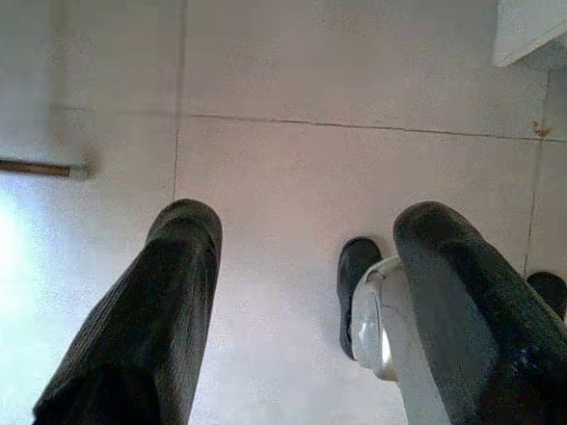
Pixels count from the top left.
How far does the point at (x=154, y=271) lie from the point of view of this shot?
Looks like 2.7 inches.
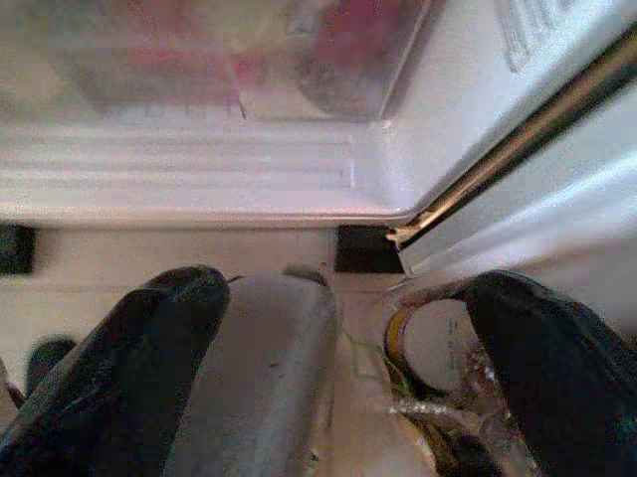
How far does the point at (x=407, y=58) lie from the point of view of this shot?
Looks like 14.6 inches.
